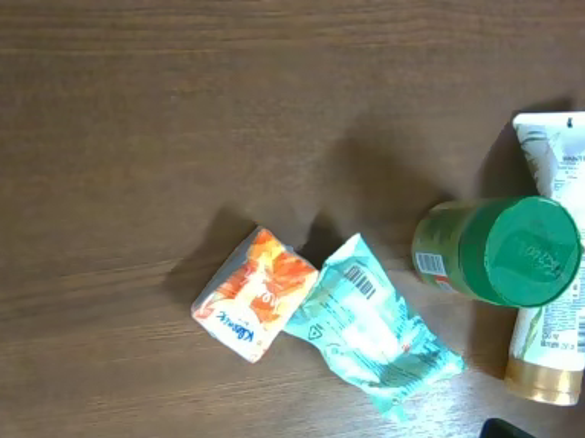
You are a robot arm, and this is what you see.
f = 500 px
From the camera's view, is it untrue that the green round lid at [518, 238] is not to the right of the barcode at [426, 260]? yes
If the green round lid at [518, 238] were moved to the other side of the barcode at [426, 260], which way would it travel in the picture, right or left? left
